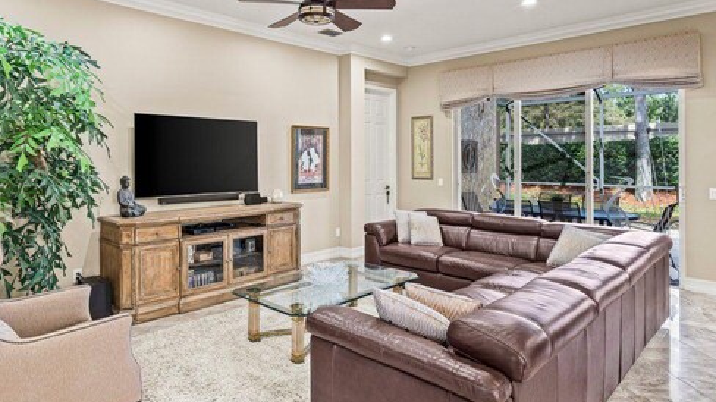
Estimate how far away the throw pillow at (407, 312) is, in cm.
198.7
